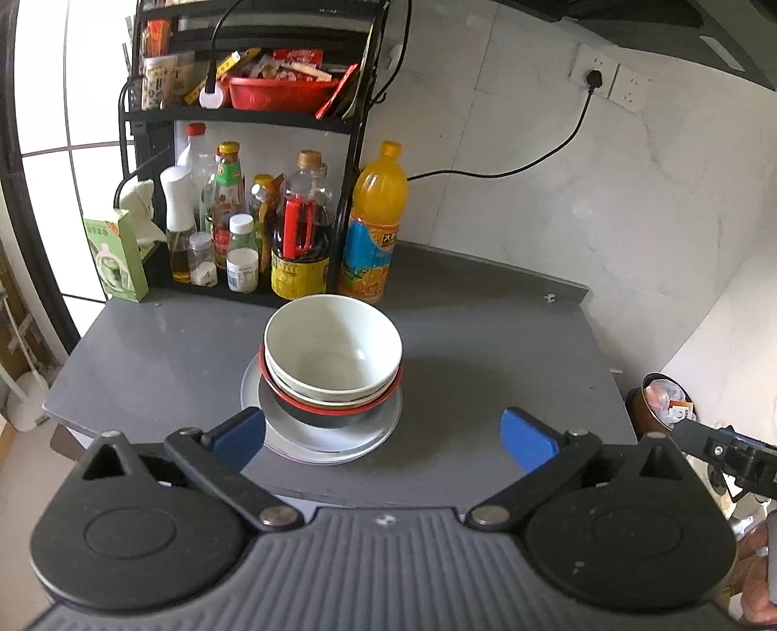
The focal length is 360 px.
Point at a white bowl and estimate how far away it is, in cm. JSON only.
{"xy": [330, 347], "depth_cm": 46.0}
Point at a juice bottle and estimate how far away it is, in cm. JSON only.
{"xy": [381, 185], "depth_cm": 48.8}
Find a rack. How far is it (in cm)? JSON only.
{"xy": [152, 128], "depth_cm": 48.9}
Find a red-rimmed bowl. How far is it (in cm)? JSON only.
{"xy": [319, 417], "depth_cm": 37.6}
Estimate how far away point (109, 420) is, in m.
0.380
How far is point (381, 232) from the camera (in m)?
0.533
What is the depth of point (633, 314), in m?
0.852
